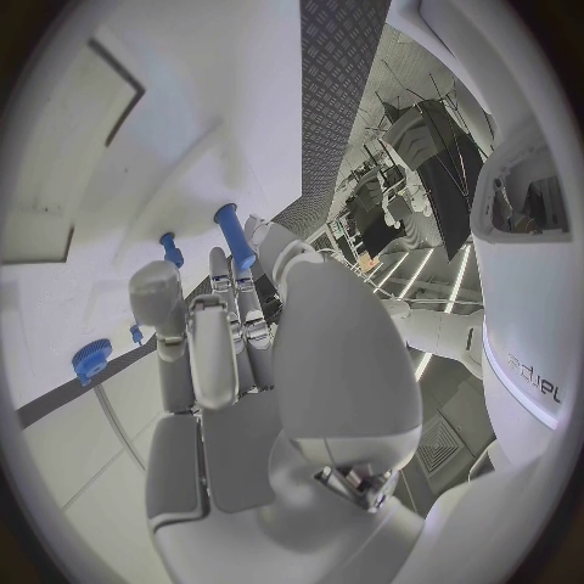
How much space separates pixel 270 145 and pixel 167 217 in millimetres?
82

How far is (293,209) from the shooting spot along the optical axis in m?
0.26

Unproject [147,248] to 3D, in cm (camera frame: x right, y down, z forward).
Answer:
(-10.1, -2.5, 9.4)

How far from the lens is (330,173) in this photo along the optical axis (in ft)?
0.71

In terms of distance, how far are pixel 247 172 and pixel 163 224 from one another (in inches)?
2.66

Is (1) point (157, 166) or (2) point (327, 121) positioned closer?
(1) point (157, 166)

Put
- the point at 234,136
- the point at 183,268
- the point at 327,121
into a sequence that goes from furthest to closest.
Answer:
1. the point at 183,268
2. the point at 327,121
3. the point at 234,136

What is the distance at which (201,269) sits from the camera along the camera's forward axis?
0.20 metres

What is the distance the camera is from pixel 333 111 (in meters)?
0.10

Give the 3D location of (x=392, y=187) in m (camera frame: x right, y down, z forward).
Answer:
(1.430, -1.118, 1.767)

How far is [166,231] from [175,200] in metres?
0.03

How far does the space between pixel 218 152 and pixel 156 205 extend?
0.04 m

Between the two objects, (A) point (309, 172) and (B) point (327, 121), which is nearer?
(B) point (327, 121)

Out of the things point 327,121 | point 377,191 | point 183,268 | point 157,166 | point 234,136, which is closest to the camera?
point 157,166

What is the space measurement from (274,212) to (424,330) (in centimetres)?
41.5

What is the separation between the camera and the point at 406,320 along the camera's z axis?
36.0 cm

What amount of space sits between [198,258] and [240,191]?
8.3 centimetres

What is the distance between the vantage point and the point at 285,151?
116mm

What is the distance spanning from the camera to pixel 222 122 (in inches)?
2.47

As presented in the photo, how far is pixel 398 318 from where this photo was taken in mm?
367

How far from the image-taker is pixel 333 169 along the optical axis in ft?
0.69

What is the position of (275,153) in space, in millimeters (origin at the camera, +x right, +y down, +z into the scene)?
(-8, -87, 112)

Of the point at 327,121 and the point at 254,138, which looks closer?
the point at 254,138
